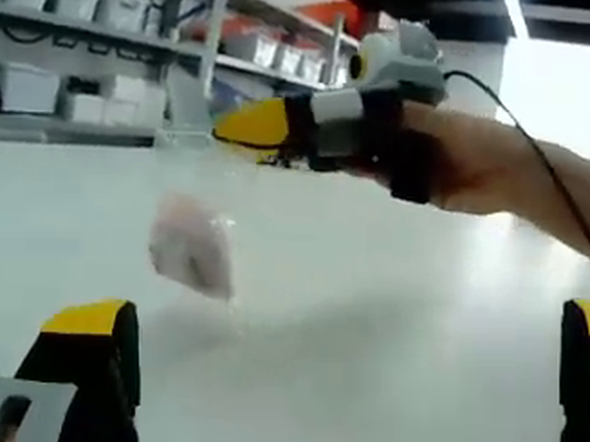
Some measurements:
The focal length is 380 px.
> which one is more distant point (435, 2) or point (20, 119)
point (435, 2)
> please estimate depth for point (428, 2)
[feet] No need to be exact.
roughly 15 ft
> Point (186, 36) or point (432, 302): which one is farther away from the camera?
point (186, 36)
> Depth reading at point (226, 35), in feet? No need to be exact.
roughly 10 ft
